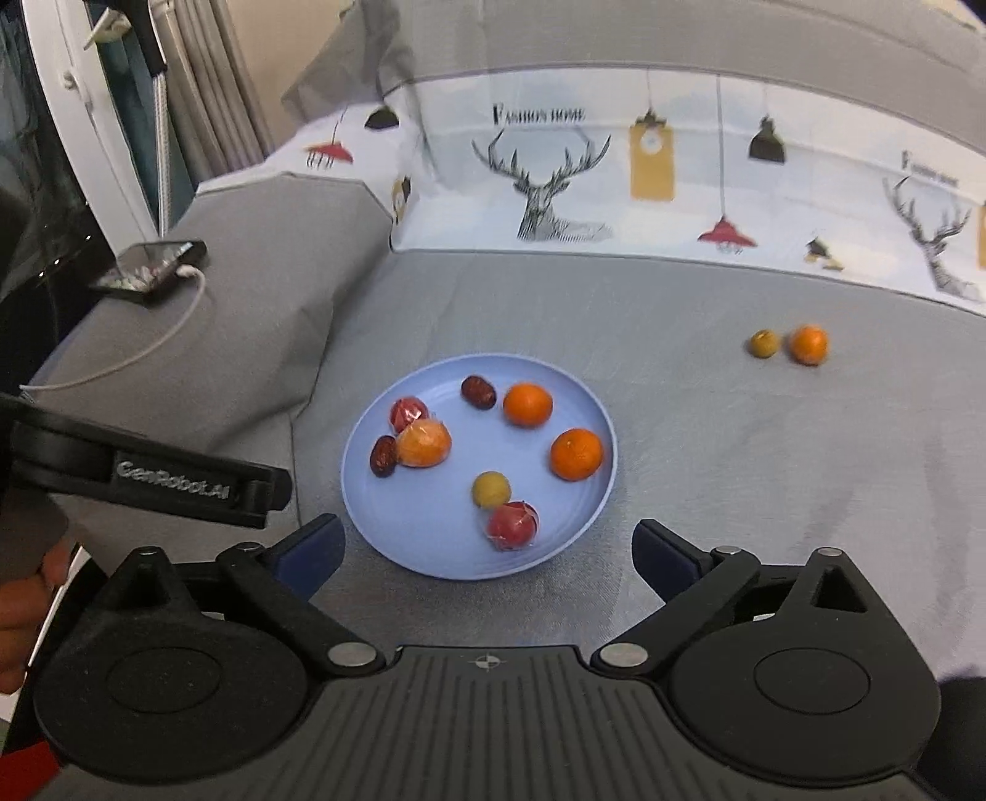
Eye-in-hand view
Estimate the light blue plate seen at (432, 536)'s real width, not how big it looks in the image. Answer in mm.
196 mm

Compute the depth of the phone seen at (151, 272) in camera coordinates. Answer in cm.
30.6 cm

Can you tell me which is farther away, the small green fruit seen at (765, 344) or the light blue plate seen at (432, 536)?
The small green fruit

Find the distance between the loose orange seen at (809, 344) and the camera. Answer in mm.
345 mm

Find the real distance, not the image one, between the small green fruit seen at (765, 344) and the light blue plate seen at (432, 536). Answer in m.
0.331 m

